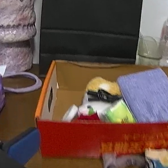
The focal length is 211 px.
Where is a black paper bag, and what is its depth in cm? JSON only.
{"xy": [92, 9], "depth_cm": 50.4}
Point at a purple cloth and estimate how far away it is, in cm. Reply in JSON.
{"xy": [151, 96], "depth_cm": 36.9}
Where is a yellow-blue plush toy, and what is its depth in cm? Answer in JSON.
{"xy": [160, 162], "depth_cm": 27.4}
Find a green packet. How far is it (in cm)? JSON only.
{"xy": [119, 112], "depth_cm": 33.1}
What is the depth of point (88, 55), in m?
0.54
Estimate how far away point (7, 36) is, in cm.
48.9
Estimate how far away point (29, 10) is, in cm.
50.7
